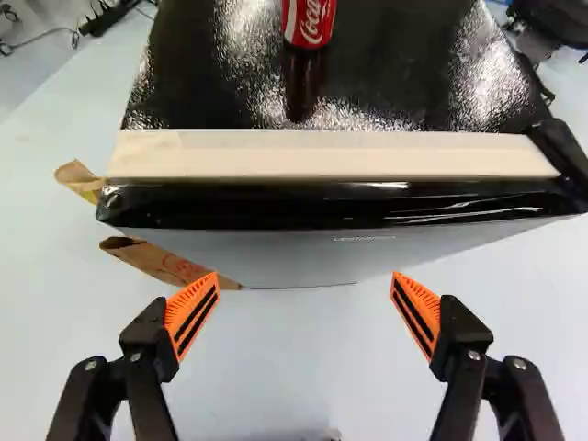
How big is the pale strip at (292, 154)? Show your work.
Real span: about 42.1 cm
Endpoints: (113, 154), (542, 154)
Span in pixels = 542 - 113 = 429 px
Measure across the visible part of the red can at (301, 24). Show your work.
Real span: about 5.6 cm
Endpoints: (282, 24), (333, 24)
Span in pixels = 333 - 282 = 51 px
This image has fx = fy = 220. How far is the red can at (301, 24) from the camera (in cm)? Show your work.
Depth = focal length * real span / span in pixels = 220 * 5.6 / 51 = 24.2 cm
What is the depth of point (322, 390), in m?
0.821
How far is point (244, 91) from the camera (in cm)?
22.1
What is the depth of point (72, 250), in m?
0.915
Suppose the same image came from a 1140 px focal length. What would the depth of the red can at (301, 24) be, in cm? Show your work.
Depth = focal length * real span / span in pixels = 1140 * 5.6 / 51 = 125.2 cm
